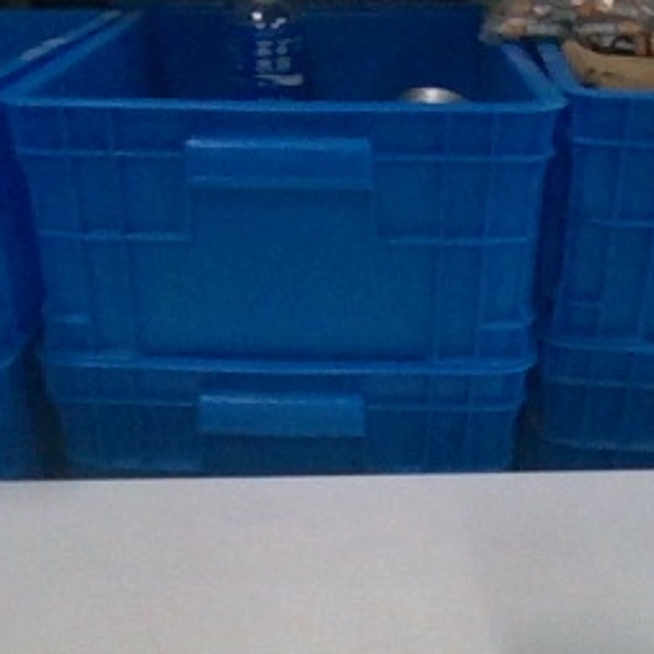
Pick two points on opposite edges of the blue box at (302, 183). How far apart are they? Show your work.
True span ≈ 29.0 cm
Edge pixels: (29, 183), (541, 183)
Span in pixels = 541 - 29 = 512 px
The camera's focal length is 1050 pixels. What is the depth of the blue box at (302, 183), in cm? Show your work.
Depth = focal length × true span / span in pixels = 1050 × 29.0 / 512 = 59.5 cm
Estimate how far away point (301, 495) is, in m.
0.606
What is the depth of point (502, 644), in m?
0.493
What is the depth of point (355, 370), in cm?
64.4
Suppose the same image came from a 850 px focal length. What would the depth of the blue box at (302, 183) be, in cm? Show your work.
Depth = focal length × true span / span in pixels = 850 × 29.0 / 512 = 48.1 cm
